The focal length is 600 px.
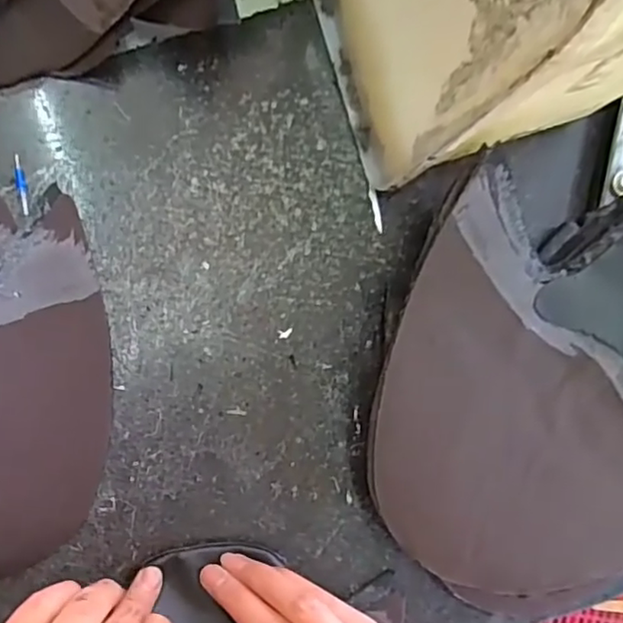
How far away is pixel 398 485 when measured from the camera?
28.8 centimetres

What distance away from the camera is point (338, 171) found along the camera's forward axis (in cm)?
33.8

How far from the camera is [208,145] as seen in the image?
32.0 cm

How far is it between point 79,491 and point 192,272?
12.4 cm

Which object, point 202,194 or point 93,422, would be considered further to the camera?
point 202,194

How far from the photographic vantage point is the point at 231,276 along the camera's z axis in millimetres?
314

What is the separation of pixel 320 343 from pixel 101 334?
11.1 cm

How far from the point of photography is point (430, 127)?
0.298 meters

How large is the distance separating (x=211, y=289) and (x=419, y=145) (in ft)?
0.362

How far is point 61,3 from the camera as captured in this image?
29.7 centimetres

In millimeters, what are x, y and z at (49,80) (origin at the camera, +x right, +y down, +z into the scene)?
(-128, -108, 302)

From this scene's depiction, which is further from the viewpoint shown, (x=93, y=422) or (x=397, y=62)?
(x=397, y=62)

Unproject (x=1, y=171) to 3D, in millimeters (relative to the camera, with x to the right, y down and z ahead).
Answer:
(-150, -66, 287)

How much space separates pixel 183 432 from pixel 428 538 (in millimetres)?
129

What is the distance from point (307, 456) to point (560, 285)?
13.4 centimetres

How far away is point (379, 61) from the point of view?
1.063 feet

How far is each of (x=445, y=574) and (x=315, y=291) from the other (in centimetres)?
15.3

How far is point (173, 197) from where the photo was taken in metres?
0.311

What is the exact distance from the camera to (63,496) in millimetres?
274

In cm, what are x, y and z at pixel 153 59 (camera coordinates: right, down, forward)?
(-8.1, -11.7, 31.9)
